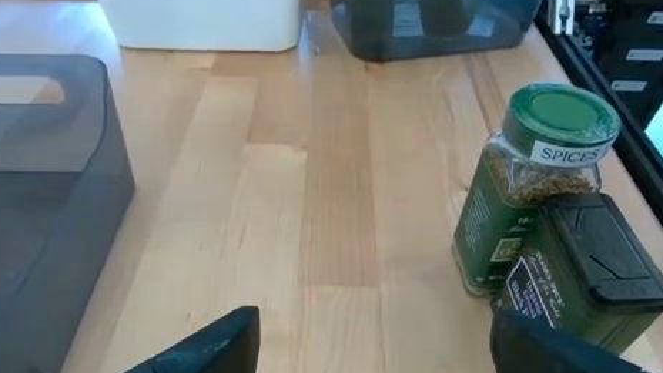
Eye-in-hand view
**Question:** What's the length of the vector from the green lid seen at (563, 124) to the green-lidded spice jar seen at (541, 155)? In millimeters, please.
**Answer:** 16 mm.

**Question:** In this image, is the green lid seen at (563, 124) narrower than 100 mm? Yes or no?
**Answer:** Yes.

